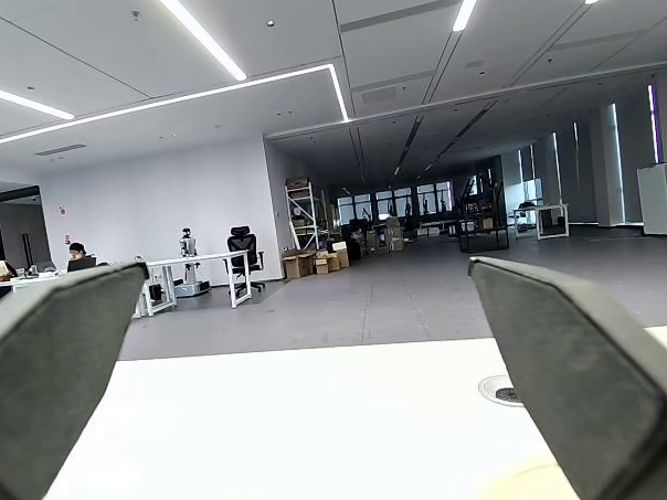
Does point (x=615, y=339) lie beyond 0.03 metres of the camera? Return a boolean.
true
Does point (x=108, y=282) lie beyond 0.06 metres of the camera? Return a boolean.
true
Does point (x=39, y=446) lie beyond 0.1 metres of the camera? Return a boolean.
false
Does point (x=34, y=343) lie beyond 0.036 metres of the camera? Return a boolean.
true
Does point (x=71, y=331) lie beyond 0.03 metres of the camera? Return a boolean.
true
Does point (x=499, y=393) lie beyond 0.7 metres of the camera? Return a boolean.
false
